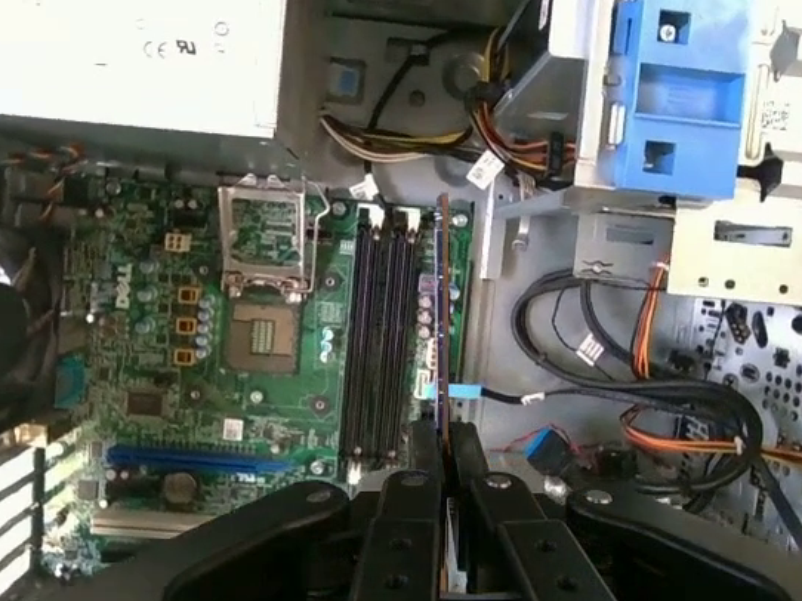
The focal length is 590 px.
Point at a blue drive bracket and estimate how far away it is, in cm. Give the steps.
Position in the image: (678, 62)
Opposite edges: (609, 63), (745, 77)
Span in pixels = √((745 − 609)² + (77 − 63)²) = 137 px
Actual span ≈ 4.5 cm
Depth = focal length × actual span ÷ span in pixels = 590 × 4.5 ÷ 137 = 19.4 cm
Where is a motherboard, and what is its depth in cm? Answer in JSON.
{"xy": [258, 358], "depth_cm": 34.9}
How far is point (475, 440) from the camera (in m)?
0.155
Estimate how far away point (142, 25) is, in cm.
19.8
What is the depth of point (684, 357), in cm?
36.9
